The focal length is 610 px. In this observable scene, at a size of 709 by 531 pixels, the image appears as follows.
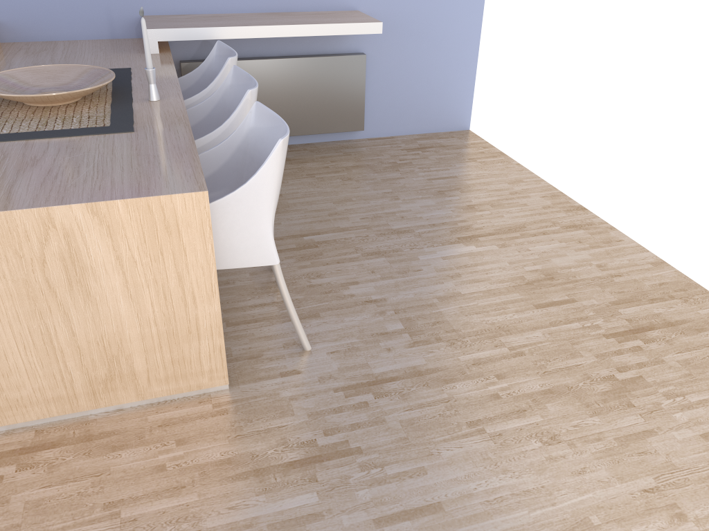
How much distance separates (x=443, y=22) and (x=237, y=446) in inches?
128

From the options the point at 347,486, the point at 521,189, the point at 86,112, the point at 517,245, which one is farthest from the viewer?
the point at 521,189

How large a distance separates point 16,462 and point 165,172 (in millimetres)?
941

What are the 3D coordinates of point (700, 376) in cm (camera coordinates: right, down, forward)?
(122, 39, 216)

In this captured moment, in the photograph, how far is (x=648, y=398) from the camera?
6.74 ft

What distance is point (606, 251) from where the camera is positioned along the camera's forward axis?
2.94 m

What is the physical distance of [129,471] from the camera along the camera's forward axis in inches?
68.9

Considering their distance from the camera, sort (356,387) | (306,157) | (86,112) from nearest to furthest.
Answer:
(356,387)
(86,112)
(306,157)

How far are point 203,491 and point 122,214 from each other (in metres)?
0.79

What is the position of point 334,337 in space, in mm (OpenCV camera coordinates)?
(-77, 272, 2311)

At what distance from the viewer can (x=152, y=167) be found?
1.83m

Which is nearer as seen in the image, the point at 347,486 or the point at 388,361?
the point at 347,486

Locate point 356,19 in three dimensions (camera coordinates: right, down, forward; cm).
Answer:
(1, -142, 355)

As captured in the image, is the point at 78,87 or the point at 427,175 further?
the point at 427,175

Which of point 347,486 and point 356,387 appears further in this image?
point 356,387

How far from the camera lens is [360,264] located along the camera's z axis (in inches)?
110

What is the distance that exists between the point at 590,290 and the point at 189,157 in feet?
5.75

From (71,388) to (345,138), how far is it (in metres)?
2.82

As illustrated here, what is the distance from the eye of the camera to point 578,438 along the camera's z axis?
1892mm

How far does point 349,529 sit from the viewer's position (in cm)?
160

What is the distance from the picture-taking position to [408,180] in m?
3.66

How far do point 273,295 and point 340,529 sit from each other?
1147 millimetres

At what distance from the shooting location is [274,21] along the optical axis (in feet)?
11.3
